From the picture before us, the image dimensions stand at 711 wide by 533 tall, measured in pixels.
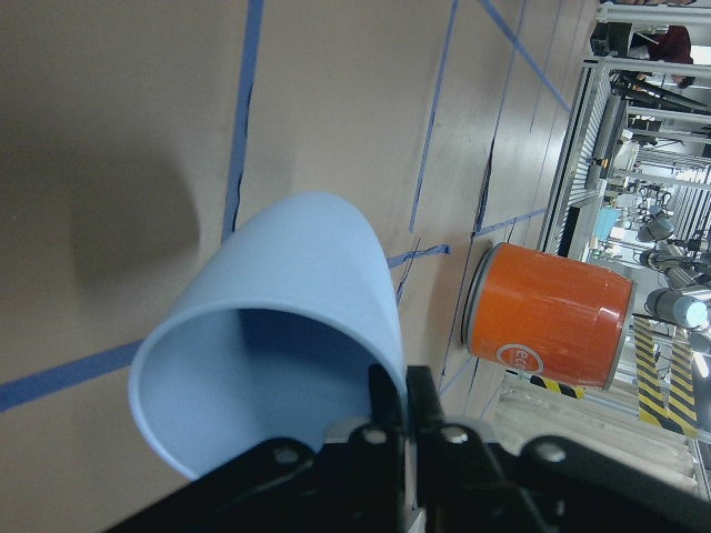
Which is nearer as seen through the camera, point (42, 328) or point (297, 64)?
point (42, 328)

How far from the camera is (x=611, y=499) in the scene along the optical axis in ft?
0.295

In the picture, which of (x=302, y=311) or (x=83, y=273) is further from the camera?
(x=83, y=273)

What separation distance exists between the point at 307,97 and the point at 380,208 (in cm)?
13.6

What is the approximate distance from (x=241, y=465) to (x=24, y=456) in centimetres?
12.6

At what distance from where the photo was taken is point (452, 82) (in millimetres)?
463

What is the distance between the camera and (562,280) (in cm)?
71.2

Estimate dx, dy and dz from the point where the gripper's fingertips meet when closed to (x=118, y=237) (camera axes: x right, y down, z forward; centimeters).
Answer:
(-10.2, -4.9, 3.1)

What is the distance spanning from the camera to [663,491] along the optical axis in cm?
9.3

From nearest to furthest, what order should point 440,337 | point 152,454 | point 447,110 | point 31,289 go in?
point 31,289, point 152,454, point 447,110, point 440,337

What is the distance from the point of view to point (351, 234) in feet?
0.614

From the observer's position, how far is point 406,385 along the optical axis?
0.446ft

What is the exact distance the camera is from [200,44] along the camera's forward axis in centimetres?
20.1

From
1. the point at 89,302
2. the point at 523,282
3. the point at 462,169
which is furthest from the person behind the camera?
the point at 523,282

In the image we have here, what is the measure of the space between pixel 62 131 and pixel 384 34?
0.737ft

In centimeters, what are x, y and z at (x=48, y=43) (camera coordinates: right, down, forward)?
(-9.2, -6.4, 15.1)

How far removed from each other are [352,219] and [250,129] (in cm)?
7.5

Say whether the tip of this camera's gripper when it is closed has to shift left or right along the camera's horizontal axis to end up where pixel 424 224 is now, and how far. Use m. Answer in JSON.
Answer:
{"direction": "right", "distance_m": 0.046}

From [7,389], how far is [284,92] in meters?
0.171

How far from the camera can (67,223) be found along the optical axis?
0.171m

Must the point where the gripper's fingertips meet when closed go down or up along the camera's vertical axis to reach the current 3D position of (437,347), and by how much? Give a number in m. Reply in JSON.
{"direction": "down", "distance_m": 0.067}

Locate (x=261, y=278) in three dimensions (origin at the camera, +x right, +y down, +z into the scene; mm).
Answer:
(-27, 4, 139)

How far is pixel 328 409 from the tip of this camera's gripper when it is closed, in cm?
3.8

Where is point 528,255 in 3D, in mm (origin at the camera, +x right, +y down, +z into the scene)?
(238, -12, 755)

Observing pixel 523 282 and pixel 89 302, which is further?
pixel 523 282

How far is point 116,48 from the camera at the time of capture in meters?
0.170

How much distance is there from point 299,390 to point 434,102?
316mm
